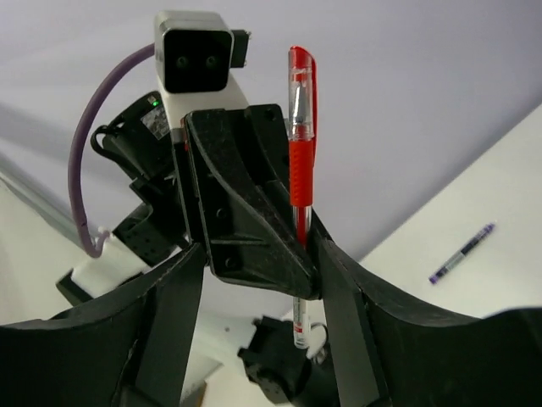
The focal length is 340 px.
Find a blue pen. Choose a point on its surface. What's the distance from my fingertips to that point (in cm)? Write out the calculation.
Where the fingertips would meet: at (260, 249), depth ≈ 14.9 cm
Blue pen: at (461, 252), depth ≈ 46.4 cm
Forward = object depth − fingertip depth = 46.4 − 14.9 = 31.5 cm
Right of the fingertips ≈ 26.8 cm
Down from the fingertips ≈ 4.5 cm
Distance = √(forward² + right² + down²) = √(31.5² + 26.8² + 4.5²) = 41.6 cm
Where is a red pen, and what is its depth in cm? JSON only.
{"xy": [301, 153], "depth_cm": 13.4}
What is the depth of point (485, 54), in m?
0.554
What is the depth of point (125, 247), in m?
0.381
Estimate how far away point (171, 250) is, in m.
0.347
